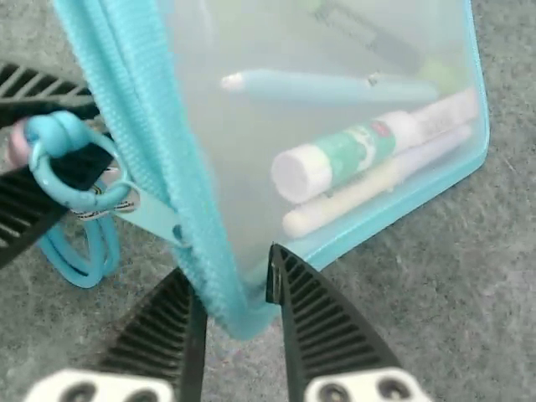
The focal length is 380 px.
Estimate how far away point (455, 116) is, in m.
0.22
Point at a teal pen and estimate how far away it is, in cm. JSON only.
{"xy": [265, 84], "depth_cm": 15.9}
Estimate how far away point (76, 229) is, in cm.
18.7
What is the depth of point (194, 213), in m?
0.10
